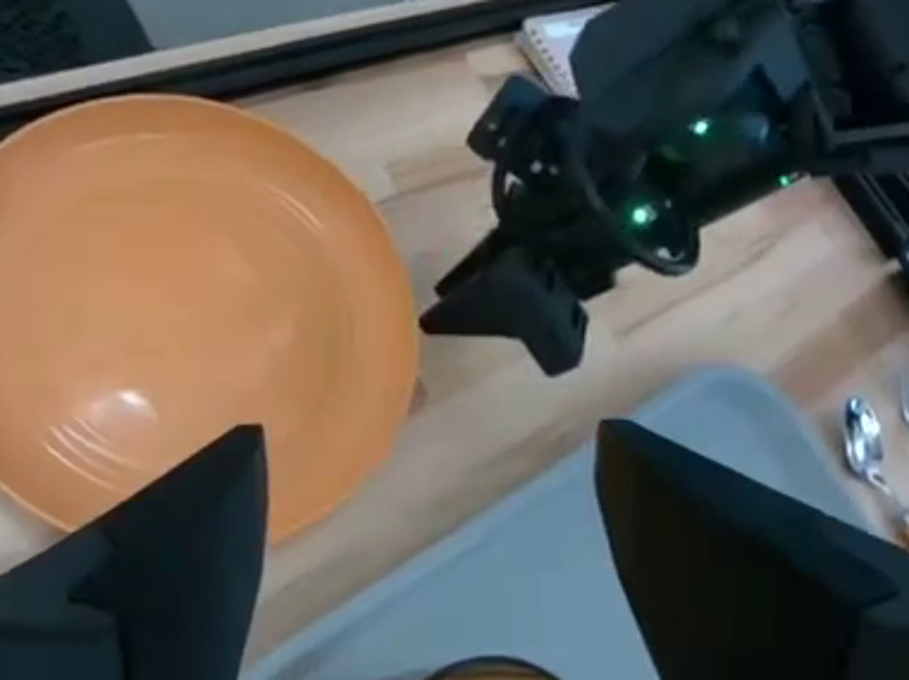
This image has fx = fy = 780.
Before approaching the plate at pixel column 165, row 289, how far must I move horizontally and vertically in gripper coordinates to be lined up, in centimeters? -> It's 11.9 cm left and 7.3 cm down.
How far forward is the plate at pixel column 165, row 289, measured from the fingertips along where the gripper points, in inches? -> 12.2 in.
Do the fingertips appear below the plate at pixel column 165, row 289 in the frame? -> Yes.
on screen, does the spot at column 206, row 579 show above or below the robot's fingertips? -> In the image, the spot at column 206, row 579 is below the robot's fingertips.
